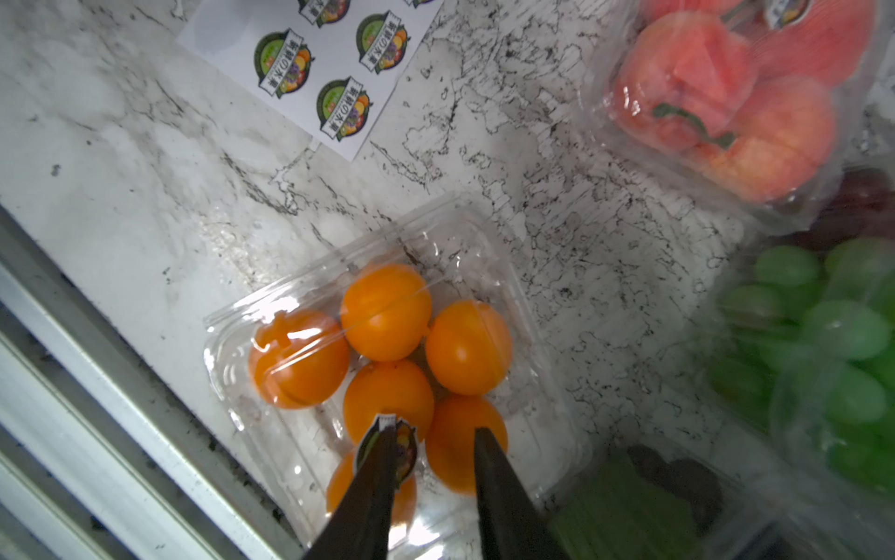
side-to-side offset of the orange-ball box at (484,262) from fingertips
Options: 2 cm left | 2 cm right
2 cm right
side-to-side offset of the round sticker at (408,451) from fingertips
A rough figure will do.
1 cm left.
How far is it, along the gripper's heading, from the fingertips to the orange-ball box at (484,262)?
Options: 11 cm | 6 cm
6 cm
